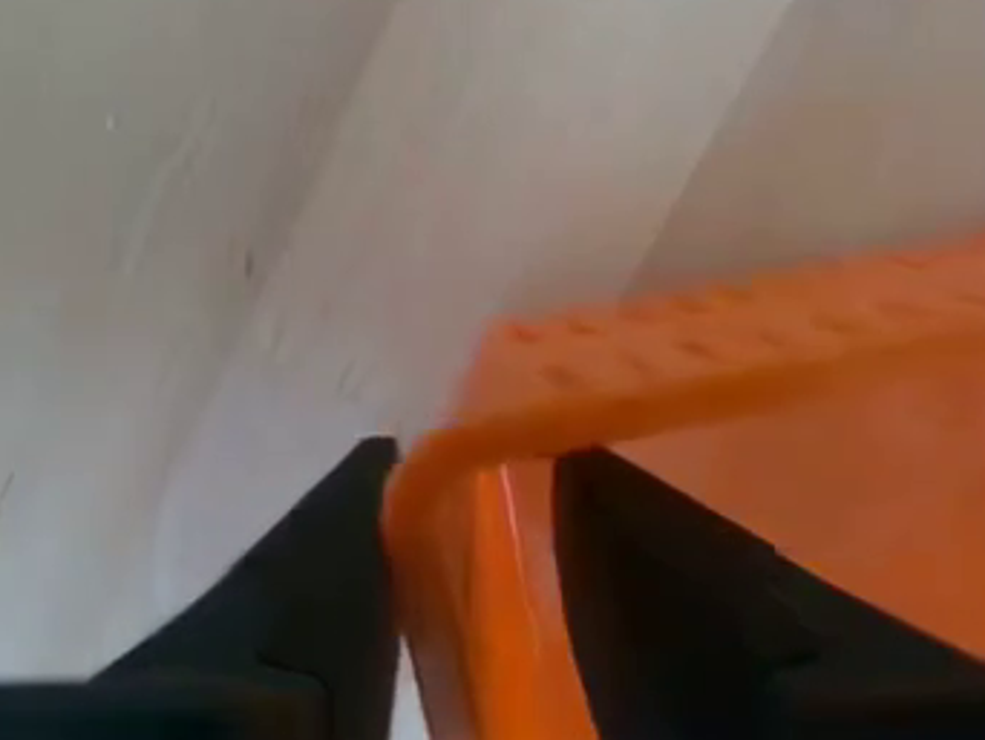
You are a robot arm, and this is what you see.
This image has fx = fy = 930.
How far is the orange basket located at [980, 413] from the end of the gripper fingers? Round it. Tell me briefly. Distance is 8 centimetres.
